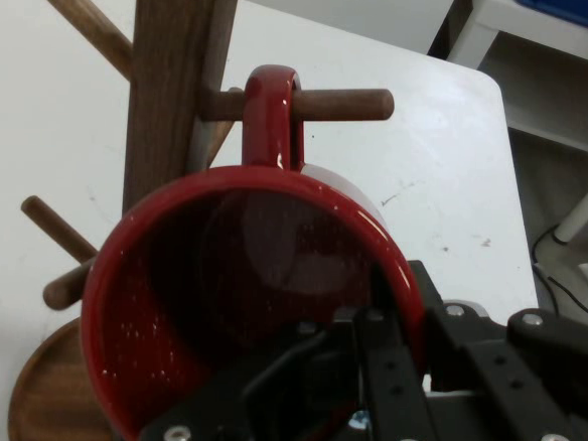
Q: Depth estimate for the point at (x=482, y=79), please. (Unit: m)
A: 0.790
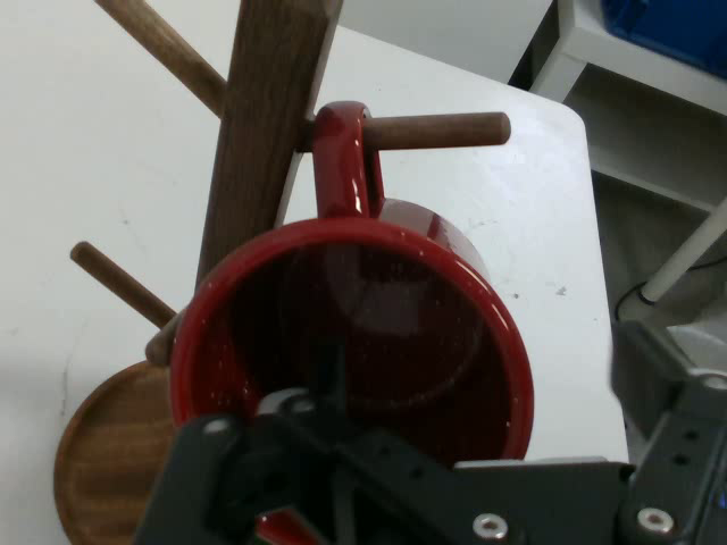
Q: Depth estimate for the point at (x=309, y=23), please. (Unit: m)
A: 0.178
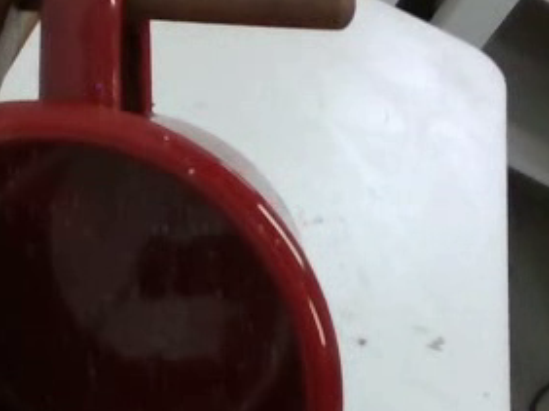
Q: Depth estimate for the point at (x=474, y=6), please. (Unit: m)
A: 1.347
